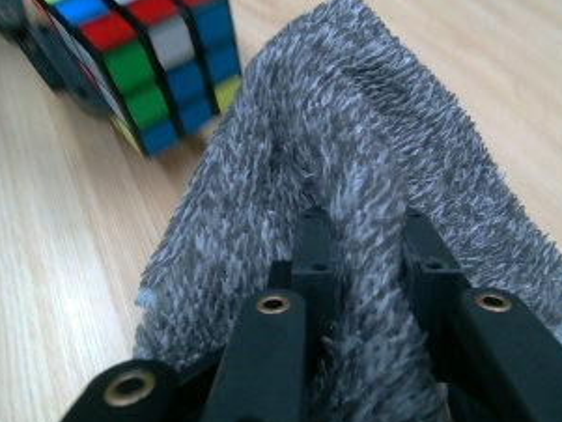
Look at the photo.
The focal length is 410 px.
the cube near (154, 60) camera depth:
16.0 centimeters.
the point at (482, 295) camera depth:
6.7 centimeters.
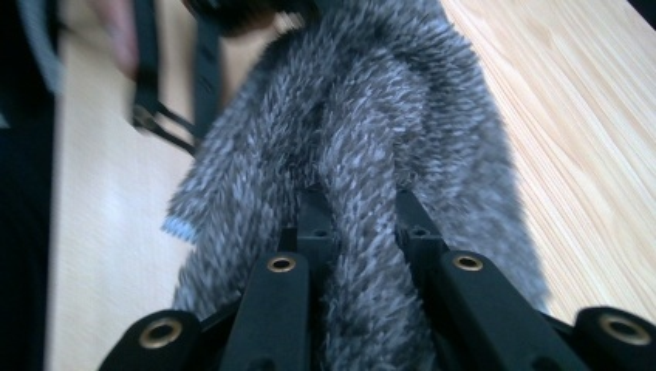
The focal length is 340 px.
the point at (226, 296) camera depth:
8.5 centimeters.
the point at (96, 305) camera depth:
15.6 centimeters.
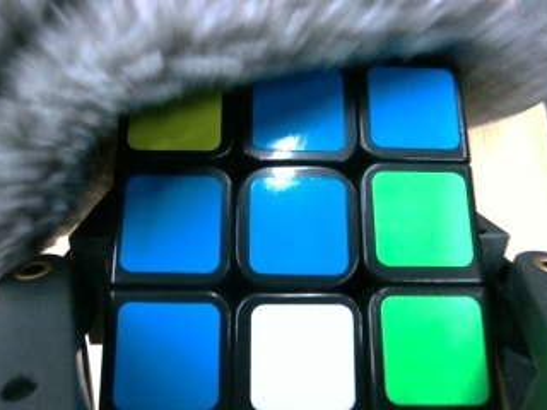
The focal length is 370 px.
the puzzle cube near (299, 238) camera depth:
7.0 centimeters.
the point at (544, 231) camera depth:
18.2 centimeters.
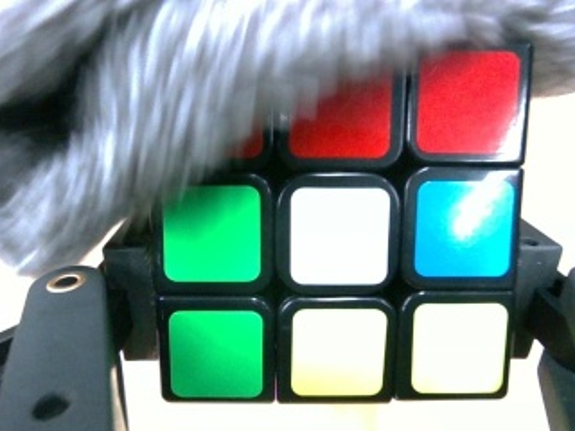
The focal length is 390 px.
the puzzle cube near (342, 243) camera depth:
7.5 centimeters.
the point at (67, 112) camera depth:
7.8 centimeters.
